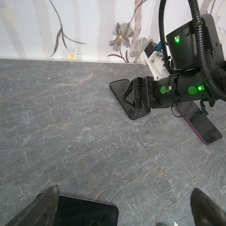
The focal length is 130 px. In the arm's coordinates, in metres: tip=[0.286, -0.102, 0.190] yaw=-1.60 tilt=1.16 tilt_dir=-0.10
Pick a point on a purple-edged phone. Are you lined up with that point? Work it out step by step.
Purple-edged phone: pixel (203, 127)
Where the gripper would land if it went straight down: (105, 217)
Error right in the image ≈ 0.268 m
Error up in the image ≈ 0.205 m
Image right, in the arm's axes = (cos(yaw), sin(yaw)) = (cos(-1.60), sin(-1.60)) = (-0.029, -1.000)
Image up, in the arm's axes = (-sin(yaw), cos(yaw)) = (1.000, -0.029)
Move = error right × image right + error up × image up = 0.268 × (-0.029, -1.000) + 0.205 × (1.000, -0.029) = (0.197, -0.274) m
Target = tip + move = (0.286, -0.102) + (0.197, -0.274) = (0.483, -0.376) m
Length of the move = √(0.197² + (-0.274)²) = 0.337 m
Lined up (within 0.02 m)? 0.337 ≥ 0.02, so no
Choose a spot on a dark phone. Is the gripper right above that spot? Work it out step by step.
Dark phone: pixel (86, 216)
Where the gripper would land if it went straight down: (105, 217)
Error right in the image ≈ -0.033 m
Error up in the image ≈ 0.002 m
Image right, in the arm's axes = (cos(yaw), sin(yaw)) = (cos(-1.60), sin(-1.60)) = (-0.029, -1.000)
Image up, in the arm's axes = (-sin(yaw), cos(yaw)) = (1.000, -0.029)
Move = error right × image right + error up × image up = -0.033 × (-0.029, -1.000) + 0.002 × (1.000, -0.029) = (0.003, 0.033) m
Target = tip + move = (0.286, -0.102) + (0.003, 0.033) = (0.289, -0.069) m
Length of the move = √(0.003² + 0.033²) = 0.033 m
Lined up (within 0.02 m)? 0.033 ≥ 0.02, so no
